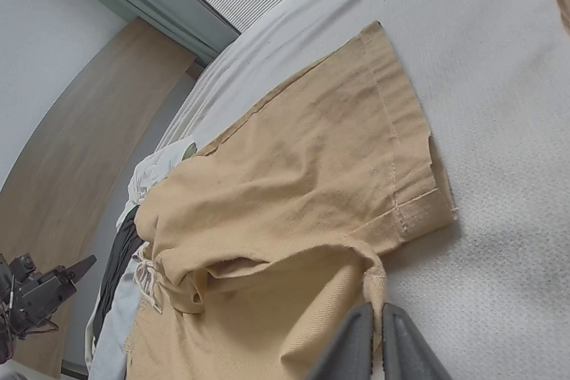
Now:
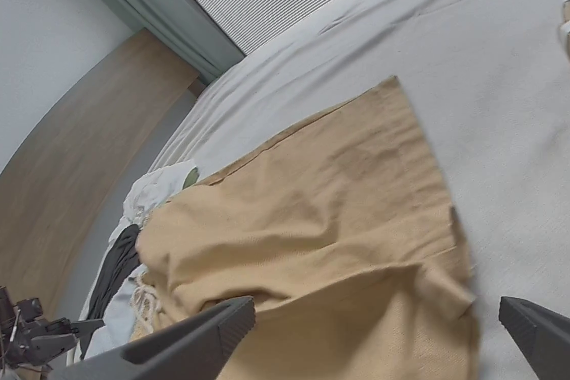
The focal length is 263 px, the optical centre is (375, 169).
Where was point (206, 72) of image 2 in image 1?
[203, 54]
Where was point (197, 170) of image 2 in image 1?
[195, 145]
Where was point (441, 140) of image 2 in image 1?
[420, 73]
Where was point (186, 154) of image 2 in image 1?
[185, 133]
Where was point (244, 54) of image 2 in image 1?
[240, 32]
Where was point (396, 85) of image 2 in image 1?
[378, 29]
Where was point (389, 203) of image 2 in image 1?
[365, 139]
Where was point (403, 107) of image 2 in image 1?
[383, 47]
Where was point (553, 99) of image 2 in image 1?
[538, 20]
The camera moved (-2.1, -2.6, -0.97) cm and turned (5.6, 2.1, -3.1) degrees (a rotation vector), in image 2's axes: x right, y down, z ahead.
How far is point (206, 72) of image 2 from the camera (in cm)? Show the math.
Match in image 1: (203, 54)
Lens distortion: too large to triangulate
Estimated depth ≈ 117.5 cm
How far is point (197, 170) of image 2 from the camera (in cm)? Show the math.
Match in image 1: (195, 145)
Lens distortion: too large to triangulate
Estimated depth ≈ 47.7 cm
